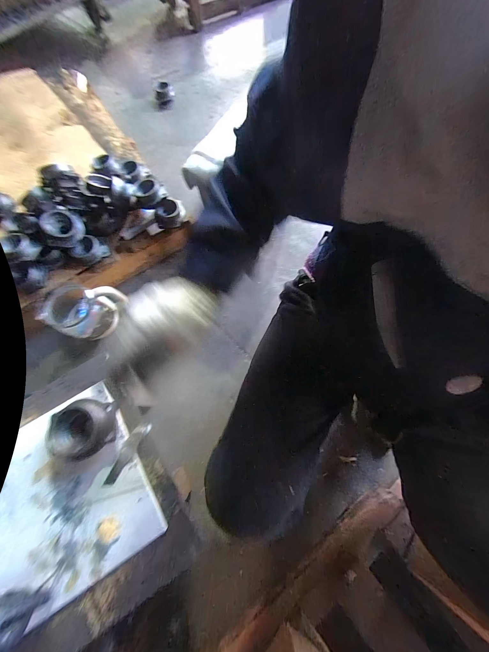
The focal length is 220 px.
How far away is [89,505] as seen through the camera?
0.396 metres

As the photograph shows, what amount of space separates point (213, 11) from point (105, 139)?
1817 millimetres

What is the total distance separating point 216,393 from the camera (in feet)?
2.354

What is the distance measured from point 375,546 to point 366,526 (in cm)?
3.4

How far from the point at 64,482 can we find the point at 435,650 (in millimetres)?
801

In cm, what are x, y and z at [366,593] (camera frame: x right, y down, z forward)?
(26.0, 56.9, 47.4)

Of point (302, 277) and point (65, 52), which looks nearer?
point (302, 277)

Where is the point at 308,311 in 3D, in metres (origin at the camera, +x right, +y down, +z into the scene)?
(0.104, -0.024, 0.358)

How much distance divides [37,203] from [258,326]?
30.13 inches

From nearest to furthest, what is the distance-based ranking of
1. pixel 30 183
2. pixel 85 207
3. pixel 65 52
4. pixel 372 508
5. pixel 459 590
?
1. pixel 459 590
2. pixel 372 508
3. pixel 85 207
4. pixel 30 183
5. pixel 65 52

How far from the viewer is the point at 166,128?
1204mm

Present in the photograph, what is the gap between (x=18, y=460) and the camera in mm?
425

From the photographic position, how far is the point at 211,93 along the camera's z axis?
132.7 cm

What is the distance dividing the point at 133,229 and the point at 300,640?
112.7 cm

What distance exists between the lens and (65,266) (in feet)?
2.437

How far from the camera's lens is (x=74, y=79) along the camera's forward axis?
1151 mm

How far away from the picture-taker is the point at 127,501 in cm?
39.7

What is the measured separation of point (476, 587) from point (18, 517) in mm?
727

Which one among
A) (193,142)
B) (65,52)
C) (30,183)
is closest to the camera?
(30,183)

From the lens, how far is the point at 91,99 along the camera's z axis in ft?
3.603

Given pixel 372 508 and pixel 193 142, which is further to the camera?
pixel 193 142

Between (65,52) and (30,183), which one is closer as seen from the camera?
(30,183)

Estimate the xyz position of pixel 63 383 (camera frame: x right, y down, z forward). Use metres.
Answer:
(-0.396, 0.126, 0.487)
